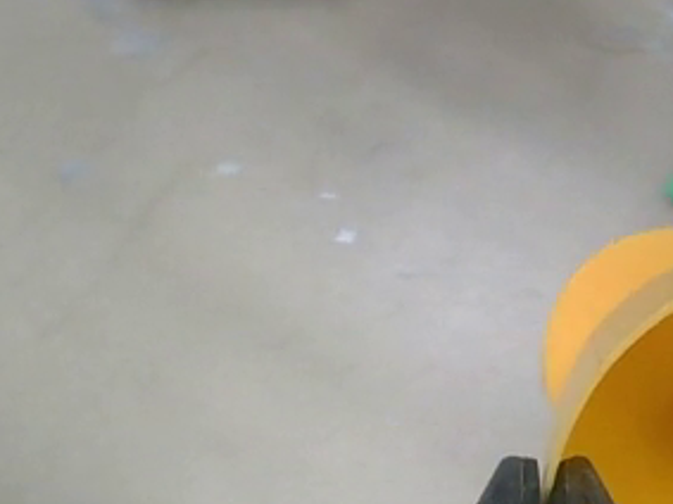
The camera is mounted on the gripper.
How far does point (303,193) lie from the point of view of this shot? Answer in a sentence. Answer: It's roughly 49.5 centimetres from the lens.
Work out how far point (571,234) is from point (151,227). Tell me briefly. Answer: Estimated: 20.5 centimetres.
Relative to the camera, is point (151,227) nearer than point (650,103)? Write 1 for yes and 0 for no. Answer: 0
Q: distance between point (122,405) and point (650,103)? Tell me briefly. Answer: 27.9 centimetres or so.
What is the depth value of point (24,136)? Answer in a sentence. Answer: It's about 56.7 centimetres away.
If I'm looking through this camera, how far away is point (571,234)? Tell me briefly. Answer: Somewhere near 43.8 centimetres.
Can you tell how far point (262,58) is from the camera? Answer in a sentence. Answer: The depth is 52.1 centimetres.
